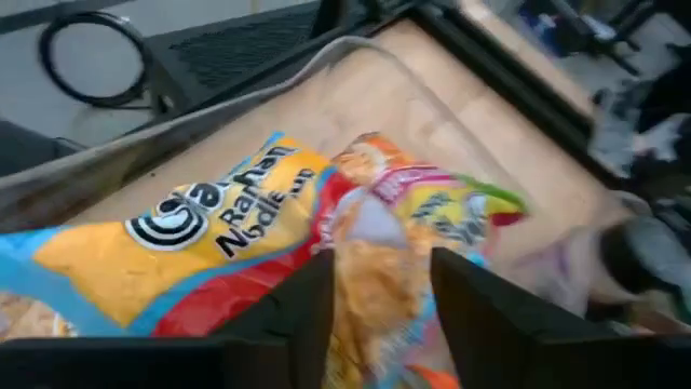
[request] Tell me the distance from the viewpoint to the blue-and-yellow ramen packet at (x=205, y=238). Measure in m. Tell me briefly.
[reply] Somewhere near 0.118 m.
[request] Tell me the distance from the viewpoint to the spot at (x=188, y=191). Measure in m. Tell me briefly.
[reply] Somewhere near 0.126 m.
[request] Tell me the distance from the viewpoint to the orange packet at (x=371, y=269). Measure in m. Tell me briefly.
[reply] Somewhere near 0.135 m.
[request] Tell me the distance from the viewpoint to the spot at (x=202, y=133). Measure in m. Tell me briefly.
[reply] Somewhere near 0.257 m.
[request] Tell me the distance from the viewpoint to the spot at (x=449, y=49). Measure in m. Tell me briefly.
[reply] Somewhere near 0.421 m.
